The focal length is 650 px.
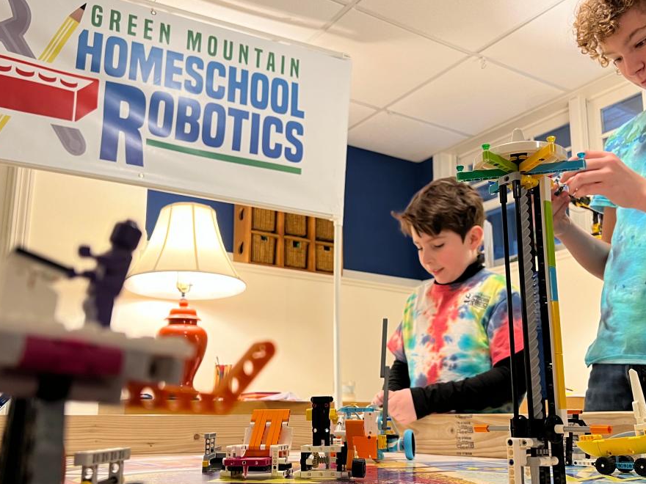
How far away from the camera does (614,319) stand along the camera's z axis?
1.05 metres

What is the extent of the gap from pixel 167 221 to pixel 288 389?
3.66 feet

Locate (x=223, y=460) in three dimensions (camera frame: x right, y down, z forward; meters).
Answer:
(-0.12, 0.27, 0.79)

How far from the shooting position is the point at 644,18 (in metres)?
1.04

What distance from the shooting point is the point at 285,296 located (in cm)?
331

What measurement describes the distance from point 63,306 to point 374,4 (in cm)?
270

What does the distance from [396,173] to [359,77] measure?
1033mm

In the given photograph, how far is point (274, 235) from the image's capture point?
3.34m

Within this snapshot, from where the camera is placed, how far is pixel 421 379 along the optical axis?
1.53 m

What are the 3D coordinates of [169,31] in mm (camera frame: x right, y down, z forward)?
(-474, -651, 2046)

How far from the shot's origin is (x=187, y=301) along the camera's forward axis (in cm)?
292

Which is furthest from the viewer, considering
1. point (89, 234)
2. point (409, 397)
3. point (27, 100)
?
point (89, 234)

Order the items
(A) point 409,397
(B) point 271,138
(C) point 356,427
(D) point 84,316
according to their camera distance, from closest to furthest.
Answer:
(D) point 84,316
(C) point 356,427
(A) point 409,397
(B) point 271,138

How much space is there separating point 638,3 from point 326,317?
256 centimetres

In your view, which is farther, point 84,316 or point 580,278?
point 580,278

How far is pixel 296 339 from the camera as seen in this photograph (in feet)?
10.8

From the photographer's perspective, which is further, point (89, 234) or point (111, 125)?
point (89, 234)

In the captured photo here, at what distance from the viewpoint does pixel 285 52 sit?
2.22 metres

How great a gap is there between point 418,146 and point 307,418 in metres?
3.27

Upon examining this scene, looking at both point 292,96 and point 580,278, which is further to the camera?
point 580,278

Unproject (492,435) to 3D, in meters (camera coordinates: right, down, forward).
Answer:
(0.28, 0.31, 1.03)

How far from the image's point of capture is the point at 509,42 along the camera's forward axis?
9.70 feet

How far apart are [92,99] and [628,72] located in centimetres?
142
